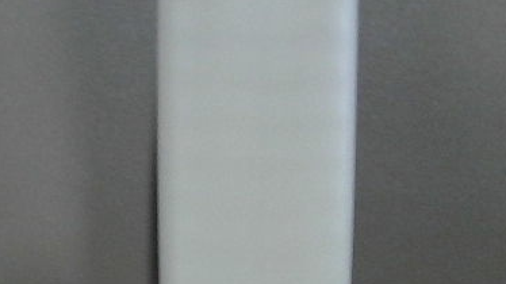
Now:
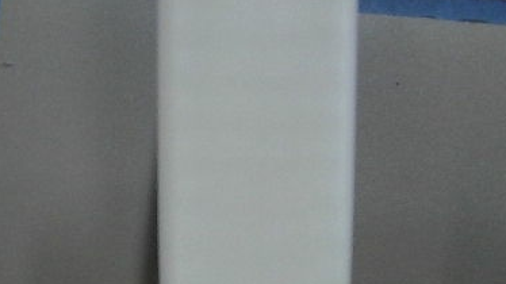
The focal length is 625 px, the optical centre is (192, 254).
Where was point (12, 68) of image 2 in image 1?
out of view
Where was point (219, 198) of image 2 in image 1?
moved
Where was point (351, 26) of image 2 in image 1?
moved
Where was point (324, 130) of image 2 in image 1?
moved
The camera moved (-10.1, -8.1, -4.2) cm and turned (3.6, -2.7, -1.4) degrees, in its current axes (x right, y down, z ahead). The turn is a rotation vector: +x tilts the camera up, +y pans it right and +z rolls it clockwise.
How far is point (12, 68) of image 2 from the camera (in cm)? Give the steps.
In image 1: out of view, so can't triangulate
Depth by eye ~ 26.0 cm
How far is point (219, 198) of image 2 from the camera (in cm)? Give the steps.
In image 1: it moved, so can't triangulate
Depth by eye ~ 11.2 cm
